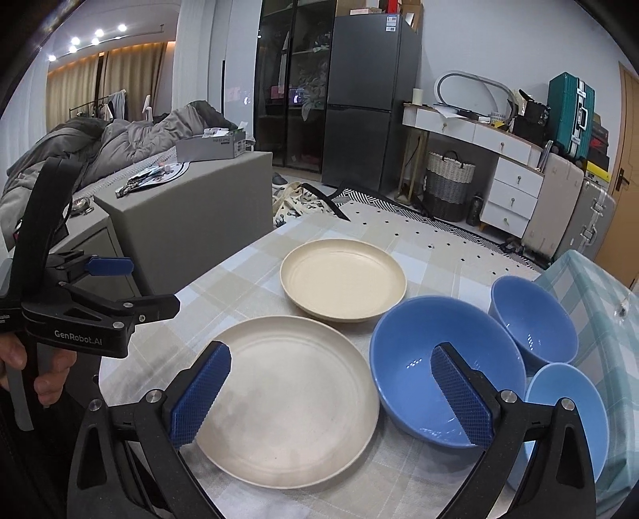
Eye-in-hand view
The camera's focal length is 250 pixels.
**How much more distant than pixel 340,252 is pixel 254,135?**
1.52 metres

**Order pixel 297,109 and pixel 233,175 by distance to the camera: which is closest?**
pixel 233,175

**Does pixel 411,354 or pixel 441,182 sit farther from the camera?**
pixel 441,182

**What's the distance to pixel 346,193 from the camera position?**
1.70 metres

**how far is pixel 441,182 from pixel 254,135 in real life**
1.72 metres

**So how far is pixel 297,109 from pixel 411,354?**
2.05 metres

